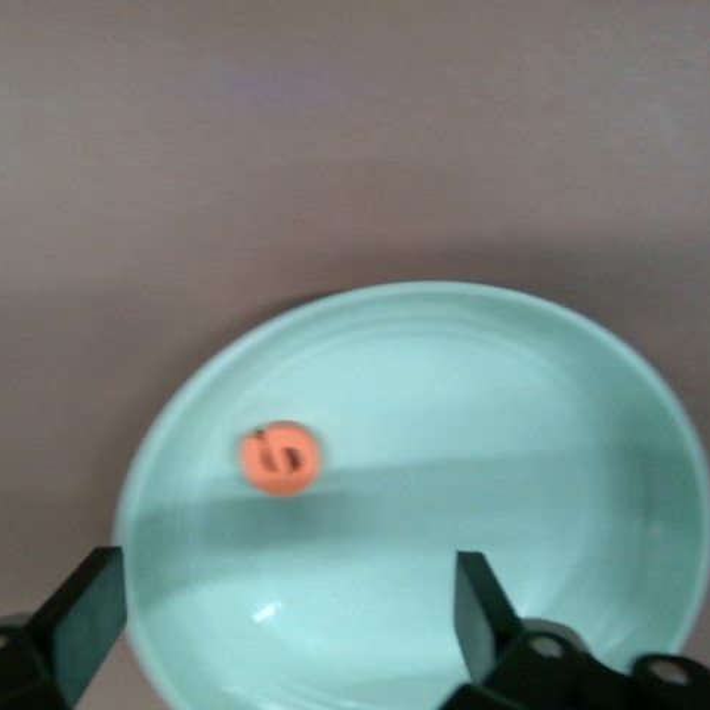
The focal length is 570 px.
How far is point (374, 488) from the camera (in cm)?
20.7
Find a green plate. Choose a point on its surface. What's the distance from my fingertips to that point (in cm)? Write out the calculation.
Where the fingertips would meet: pixel (294, 565), depth ~ 16.4 cm
Green plate: pixel (487, 422), depth ~ 20.1 cm
Forward = object depth - fingertip depth = 20.1 - 16.4 = 3.7 cm
Right of the fingertips ~ 6.5 cm
Down from the fingertips ~ -3.7 cm
Straight-line distance = sqrt(forward**2 + right**2 + down**2) = sqrt(3.7**2 + 6.5**2 + (-3.7)**2) = 8.3 cm
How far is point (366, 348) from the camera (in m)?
0.19
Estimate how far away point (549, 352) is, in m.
0.19
